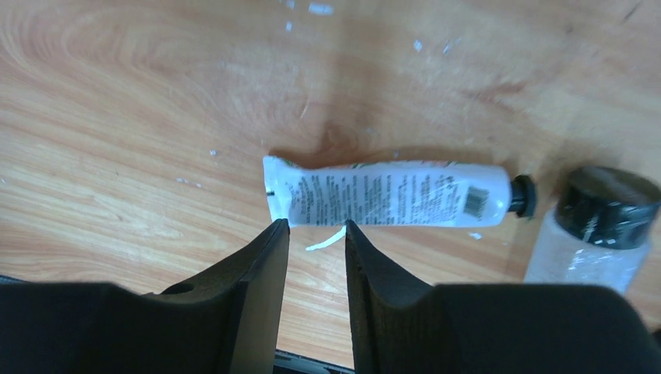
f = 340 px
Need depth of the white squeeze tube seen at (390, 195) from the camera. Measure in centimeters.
14.4 centimeters.

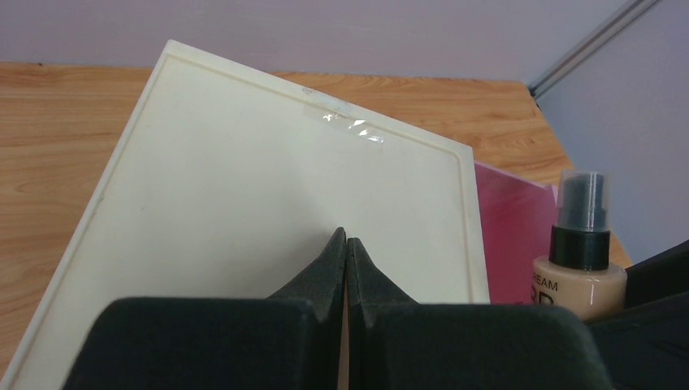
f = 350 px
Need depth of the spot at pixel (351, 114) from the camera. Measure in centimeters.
18.1 centimeters.

